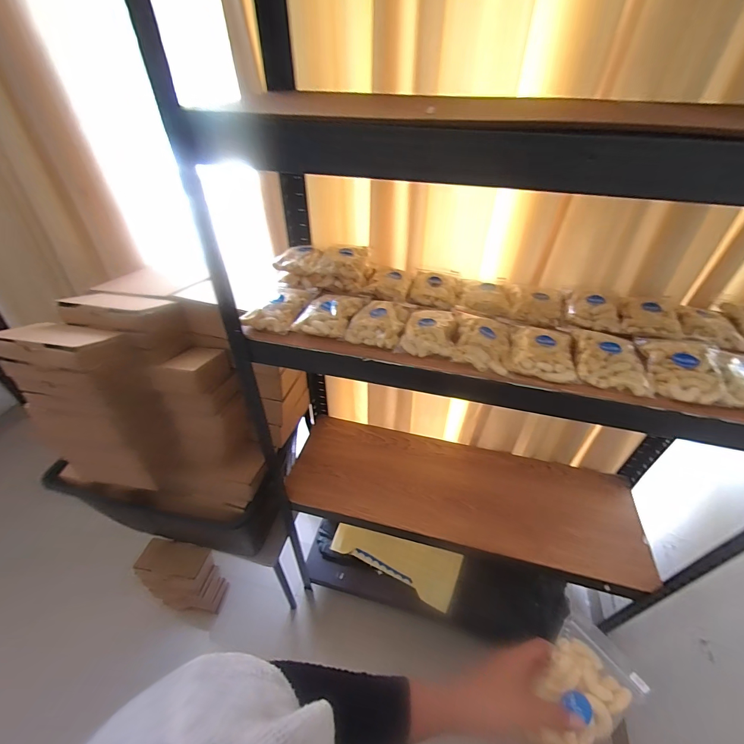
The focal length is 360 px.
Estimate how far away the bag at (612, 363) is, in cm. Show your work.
Opposite edges: (571, 330), (653, 396)
Real size ≈ 14.9 cm
Size in the image = √((653 - 571)² + (396 - 330)²) = 105 px
Depth = focal length · real size / size in the image = 360 · 14.9 / 105 = 51.1 cm
